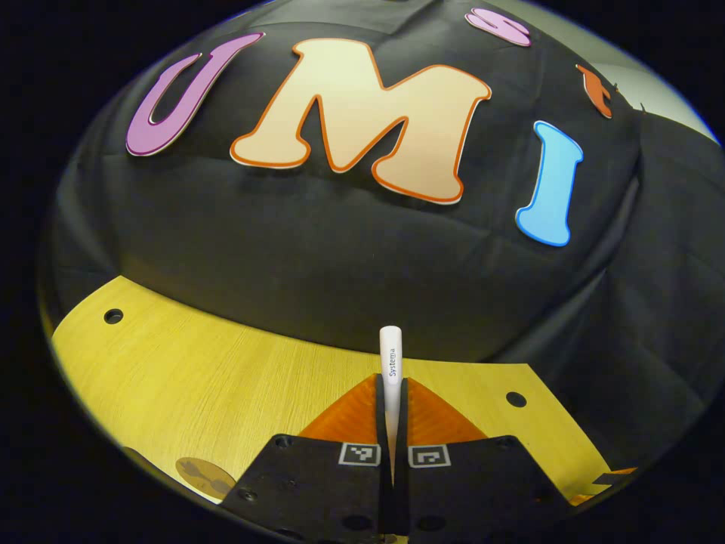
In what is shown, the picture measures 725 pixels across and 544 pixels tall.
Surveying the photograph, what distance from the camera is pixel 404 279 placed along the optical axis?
1.272 ft

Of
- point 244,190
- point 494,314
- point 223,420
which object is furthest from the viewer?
point 494,314

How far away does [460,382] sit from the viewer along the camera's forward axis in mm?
376

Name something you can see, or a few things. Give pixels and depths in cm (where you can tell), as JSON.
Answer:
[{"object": "white toothbrush", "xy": [391, 353], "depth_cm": 13.6}, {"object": "coaster", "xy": [203, 476]}]

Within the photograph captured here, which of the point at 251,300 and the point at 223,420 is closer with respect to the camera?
the point at 223,420

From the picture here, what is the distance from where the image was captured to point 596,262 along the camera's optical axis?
1.314 ft

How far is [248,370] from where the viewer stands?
0.319 m

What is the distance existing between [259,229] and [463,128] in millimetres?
355

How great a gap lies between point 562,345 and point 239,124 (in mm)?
882

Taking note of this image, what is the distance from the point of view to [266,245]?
34.9cm

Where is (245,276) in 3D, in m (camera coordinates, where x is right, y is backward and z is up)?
(-0.196, -0.369, -0.007)

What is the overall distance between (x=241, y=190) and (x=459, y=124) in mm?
345

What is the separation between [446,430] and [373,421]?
0.105ft

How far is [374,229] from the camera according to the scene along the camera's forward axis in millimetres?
350

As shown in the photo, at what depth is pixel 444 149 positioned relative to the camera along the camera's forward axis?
30.0 cm

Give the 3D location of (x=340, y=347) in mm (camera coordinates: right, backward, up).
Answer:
(-45, -448, -166)

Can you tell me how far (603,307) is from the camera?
1.269ft

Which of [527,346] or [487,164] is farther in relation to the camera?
[527,346]
